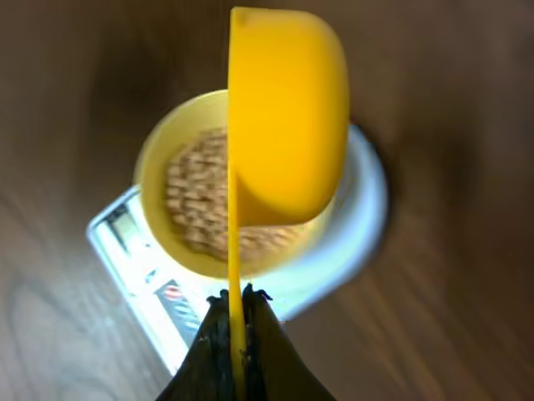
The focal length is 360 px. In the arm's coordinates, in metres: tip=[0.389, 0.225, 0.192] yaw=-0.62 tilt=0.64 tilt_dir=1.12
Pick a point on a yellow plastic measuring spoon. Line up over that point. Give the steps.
Yellow plastic measuring spoon: pixel (288, 111)
Going straight down, the gripper lands at: (261, 291)
Gap right in the picture: about 0.018 m
Gap up in the picture: about 0.058 m
Picture right, in the arm's axes = (cos(yaw), sin(yaw)) = (cos(-0.62), sin(-0.62)) = (0.814, -0.581)
Picture up, in the arm's axes = (-sin(yaw), cos(yaw)) = (0.581, 0.814)
Move = gap right * picture right + gap up * picture up = 0.018 * (0.814, -0.581) + 0.058 * (0.581, 0.814) = (0.048, 0.037) m
New position = tip + move = (0.389, 0.225) + (0.048, 0.037) = (0.437, 0.262) m
Distance to move = sqrt(0.048^2 + 0.037^2) = 0.061 m
Lined up before the move (within 0.02 m)? 0.061 >= 0.02, so no
